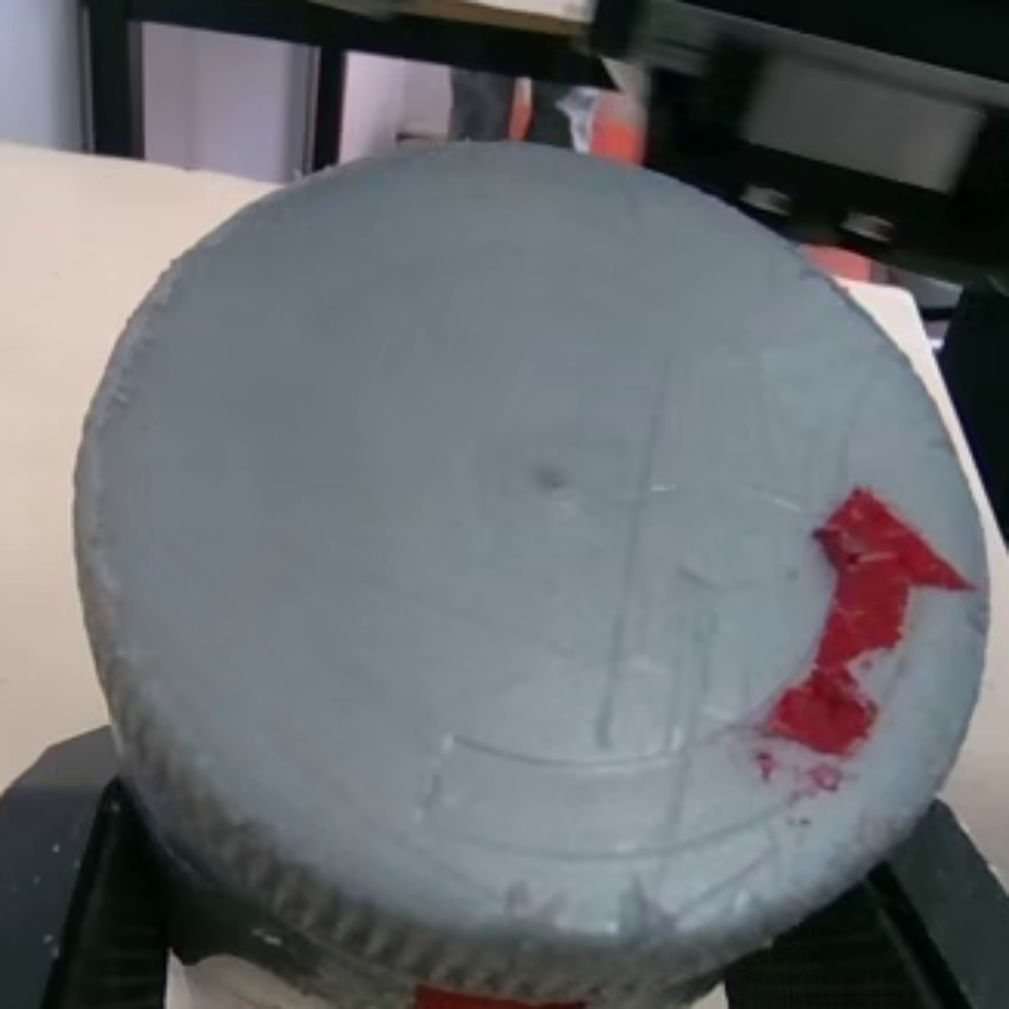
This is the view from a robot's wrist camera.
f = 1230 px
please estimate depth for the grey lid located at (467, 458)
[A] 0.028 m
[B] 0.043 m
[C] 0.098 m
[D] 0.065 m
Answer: D
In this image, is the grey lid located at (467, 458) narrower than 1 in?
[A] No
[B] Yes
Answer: A
